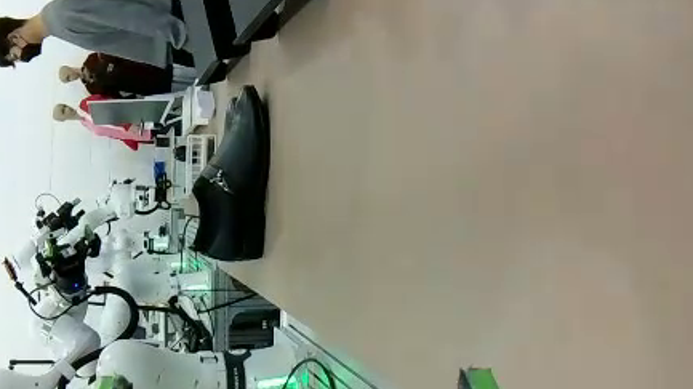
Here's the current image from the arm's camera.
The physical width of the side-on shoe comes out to 9.8 cm.
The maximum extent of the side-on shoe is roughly 26.1 cm.
